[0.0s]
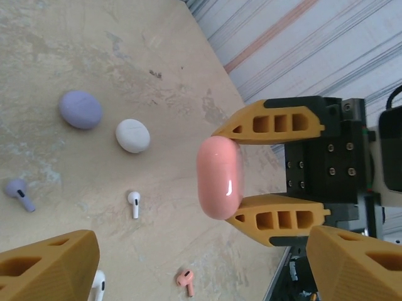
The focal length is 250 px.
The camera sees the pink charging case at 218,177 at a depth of 119 millimeters.
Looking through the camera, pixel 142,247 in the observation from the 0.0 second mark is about 287 millimeters away.
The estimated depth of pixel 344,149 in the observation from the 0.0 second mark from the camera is 157 millimeters.
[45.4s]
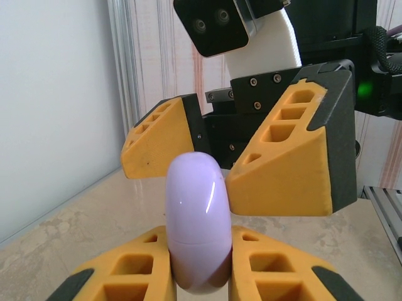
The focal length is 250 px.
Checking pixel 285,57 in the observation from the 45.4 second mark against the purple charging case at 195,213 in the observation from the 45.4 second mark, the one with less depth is the purple charging case at 195,213 in the observation from the 45.4 second mark.
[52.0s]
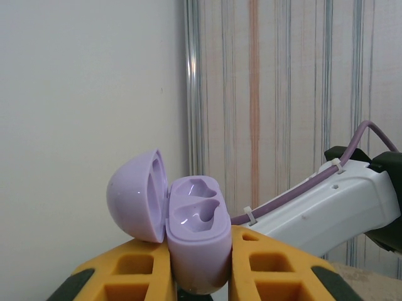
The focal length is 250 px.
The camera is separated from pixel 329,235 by 212 millimeters.
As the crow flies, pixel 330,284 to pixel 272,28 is 875 millimeters.
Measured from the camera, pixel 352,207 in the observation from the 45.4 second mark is 567 millimeters away.
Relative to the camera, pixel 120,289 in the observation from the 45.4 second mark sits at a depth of 57 millimeters.
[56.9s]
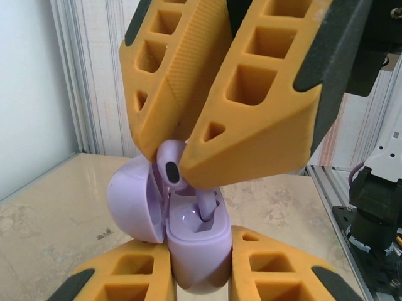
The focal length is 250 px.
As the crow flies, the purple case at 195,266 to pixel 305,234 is 467 millimeters.
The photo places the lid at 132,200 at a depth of 66 millimeters.
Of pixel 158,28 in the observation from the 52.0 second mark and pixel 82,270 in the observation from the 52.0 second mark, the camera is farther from pixel 158,28 in the observation from the 52.0 second mark.
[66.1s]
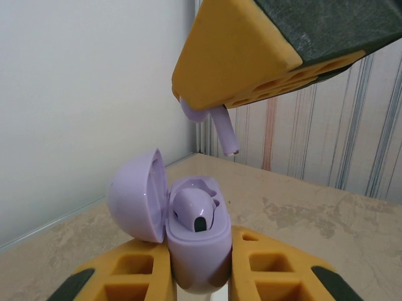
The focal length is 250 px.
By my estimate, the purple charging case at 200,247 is 65 millimeters from the camera.
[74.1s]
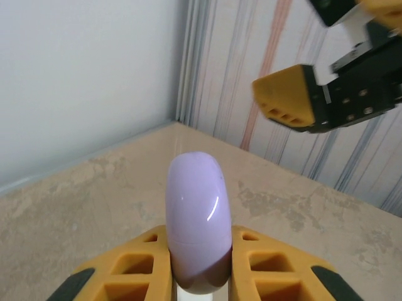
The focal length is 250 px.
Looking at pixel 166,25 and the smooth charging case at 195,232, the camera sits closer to the smooth charging case at 195,232.
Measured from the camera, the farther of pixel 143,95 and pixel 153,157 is pixel 143,95.
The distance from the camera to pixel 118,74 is 675 millimeters.
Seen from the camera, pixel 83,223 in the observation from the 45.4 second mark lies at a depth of 541 millimeters.
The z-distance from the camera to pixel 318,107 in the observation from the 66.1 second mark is 679 millimeters.
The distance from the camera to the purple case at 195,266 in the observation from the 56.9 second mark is 68 millimeters.
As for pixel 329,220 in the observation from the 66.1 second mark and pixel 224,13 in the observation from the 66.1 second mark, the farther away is pixel 329,220 in the observation from the 66.1 second mark.
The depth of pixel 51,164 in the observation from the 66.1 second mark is 574 millimeters.
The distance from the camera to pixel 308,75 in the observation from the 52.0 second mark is 740 millimeters.
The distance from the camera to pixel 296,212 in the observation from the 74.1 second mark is 523 millimeters.
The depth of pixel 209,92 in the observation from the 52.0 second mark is 948 millimeters.
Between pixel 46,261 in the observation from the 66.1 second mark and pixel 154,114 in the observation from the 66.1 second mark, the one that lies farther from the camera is pixel 154,114 in the observation from the 66.1 second mark.
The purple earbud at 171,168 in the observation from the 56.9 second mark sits 71 millimeters from the camera.
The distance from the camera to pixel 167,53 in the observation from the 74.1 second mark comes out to 801 millimeters.
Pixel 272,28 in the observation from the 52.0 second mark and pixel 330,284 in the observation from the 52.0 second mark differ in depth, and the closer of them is pixel 330,284 in the observation from the 52.0 second mark.
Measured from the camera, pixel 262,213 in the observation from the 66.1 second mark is 542 millimeters away.
